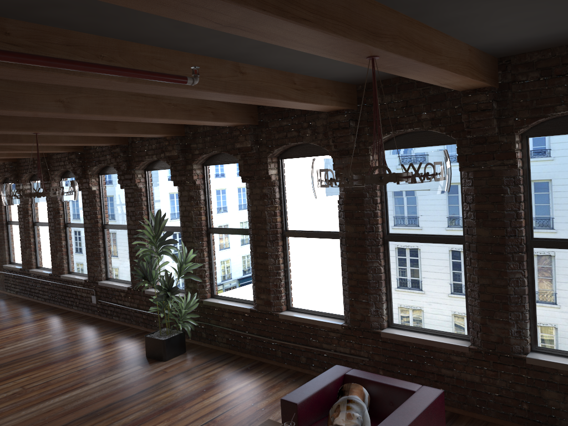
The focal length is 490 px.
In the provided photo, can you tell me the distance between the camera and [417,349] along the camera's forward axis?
5.12 meters

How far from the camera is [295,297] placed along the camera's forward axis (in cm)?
635

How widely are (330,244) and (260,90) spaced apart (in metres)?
2.46

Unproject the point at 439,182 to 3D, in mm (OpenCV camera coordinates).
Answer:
(825, -43, 2606)

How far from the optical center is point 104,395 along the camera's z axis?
5782mm

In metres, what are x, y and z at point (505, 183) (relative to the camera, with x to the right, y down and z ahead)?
(2.01, -0.06, 4.47)

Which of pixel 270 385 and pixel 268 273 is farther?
pixel 268 273

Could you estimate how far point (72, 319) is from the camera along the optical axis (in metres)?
9.23

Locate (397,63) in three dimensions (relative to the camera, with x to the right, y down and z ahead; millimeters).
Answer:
(720, -800, 3102)

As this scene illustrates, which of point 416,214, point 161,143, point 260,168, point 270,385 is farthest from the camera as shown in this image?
point 161,143

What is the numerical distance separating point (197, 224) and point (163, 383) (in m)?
2.25

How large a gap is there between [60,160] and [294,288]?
5945 mm

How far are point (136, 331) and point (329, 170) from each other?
662cm

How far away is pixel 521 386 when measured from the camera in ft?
14.7

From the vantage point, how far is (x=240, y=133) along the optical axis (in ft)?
20.5

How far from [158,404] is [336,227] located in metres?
2.84

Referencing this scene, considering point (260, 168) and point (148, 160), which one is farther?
point (148, 160)

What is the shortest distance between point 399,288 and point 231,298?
8.86 ft

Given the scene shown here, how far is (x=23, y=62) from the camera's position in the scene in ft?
6.89

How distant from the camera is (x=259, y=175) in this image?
20.8ft

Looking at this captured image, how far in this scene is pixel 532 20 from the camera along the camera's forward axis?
3.27 metres

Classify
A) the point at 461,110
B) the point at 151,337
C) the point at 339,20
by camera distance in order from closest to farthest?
1. the point at 339,20
2. the point at 461,110
3. the point at 151,337

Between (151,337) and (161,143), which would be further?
(161,143)
